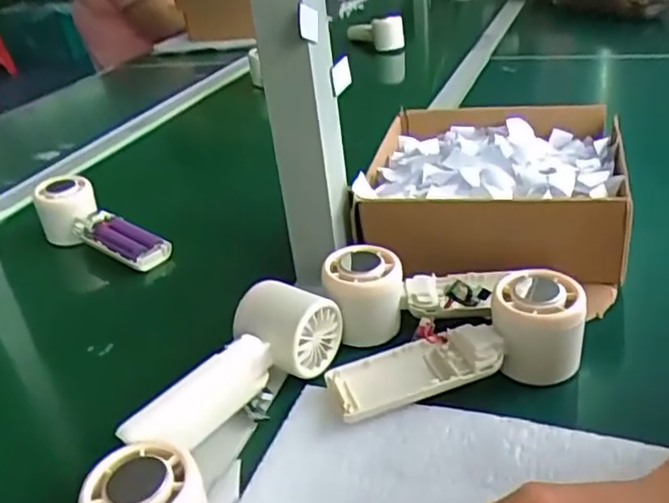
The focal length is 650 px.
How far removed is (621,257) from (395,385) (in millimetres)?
198

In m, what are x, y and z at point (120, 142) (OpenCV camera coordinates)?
(-0.331, -0.169, 1.010)

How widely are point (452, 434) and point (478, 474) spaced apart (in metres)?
0.029

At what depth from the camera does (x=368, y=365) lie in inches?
16.28

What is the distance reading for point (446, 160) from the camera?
553 mm

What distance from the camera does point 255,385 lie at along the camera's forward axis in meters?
0.407

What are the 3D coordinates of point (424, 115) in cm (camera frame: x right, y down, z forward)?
(9.1, -13.9, 66.2)

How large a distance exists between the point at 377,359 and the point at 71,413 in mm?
582

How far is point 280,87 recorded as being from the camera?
1.484 feet

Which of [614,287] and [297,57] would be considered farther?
[614,287]

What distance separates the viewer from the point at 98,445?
2.817 ft

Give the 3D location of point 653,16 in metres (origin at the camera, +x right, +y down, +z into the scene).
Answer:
(0.595, -0.438, 1.214)

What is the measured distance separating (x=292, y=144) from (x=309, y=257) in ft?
0.320

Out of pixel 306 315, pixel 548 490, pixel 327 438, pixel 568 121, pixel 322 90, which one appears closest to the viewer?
pixel 548 490

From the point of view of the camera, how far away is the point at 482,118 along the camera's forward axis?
25.11 inches

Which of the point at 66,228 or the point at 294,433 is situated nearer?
the point at 294,433

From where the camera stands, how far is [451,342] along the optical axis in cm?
41.6

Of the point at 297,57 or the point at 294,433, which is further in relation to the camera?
the point at 297,57

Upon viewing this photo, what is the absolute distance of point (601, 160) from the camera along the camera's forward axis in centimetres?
55.2

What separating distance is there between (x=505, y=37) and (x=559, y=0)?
0.191 meters

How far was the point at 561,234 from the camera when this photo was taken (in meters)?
0.474

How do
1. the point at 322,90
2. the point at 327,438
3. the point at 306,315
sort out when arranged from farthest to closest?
the point at 322,90 > the point at 306,315 > the point at 327,438

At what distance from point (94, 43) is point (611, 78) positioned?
4.471 ft
